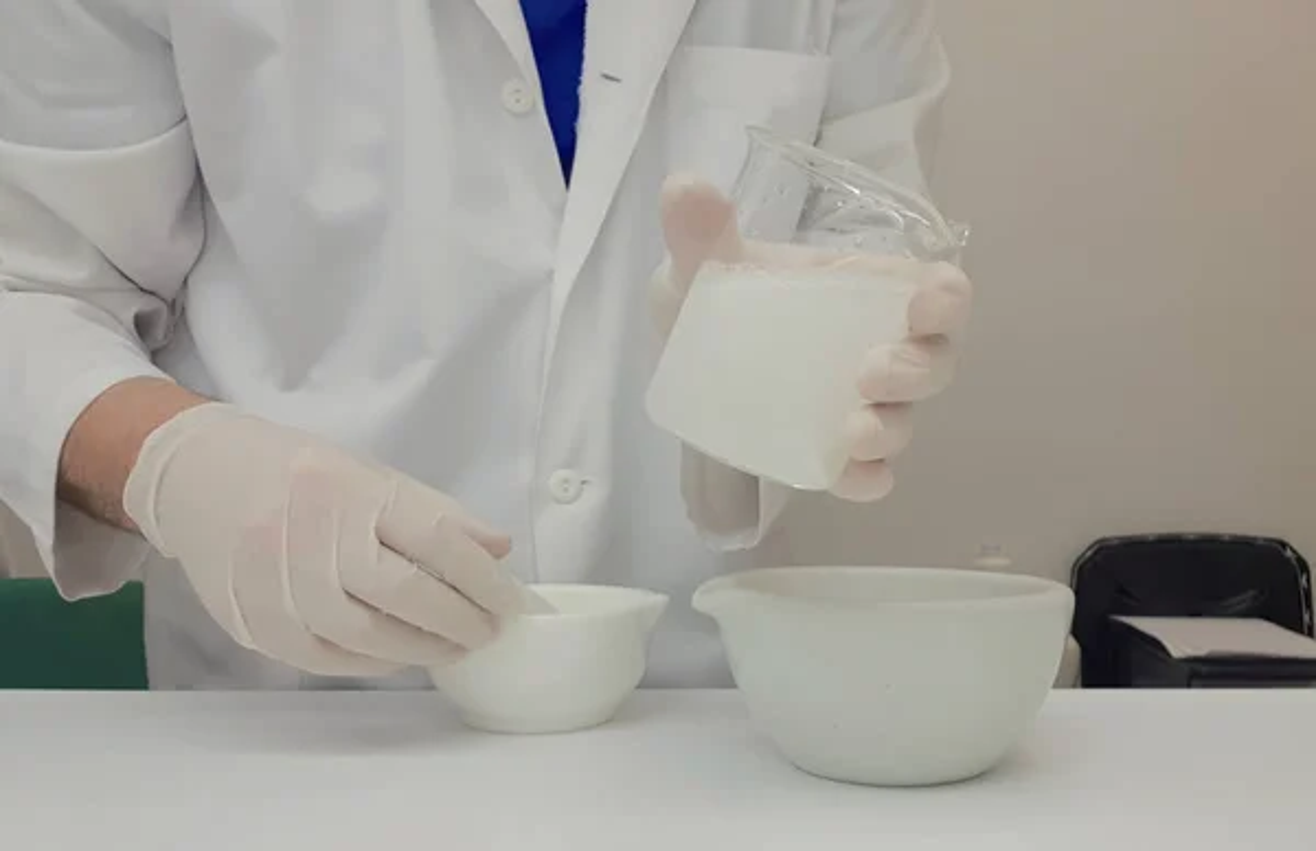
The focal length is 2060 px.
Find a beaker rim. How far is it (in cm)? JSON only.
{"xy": [856, 180], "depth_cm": 92.8}
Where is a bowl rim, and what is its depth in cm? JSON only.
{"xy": [1007, 597], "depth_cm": 88.9}
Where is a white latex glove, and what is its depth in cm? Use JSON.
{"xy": [316, 545], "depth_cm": 92.5}
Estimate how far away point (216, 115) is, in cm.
115.3
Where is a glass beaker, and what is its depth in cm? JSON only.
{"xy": [792, 312], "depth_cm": 86.2}
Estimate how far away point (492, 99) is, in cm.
117.0
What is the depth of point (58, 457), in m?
1.04
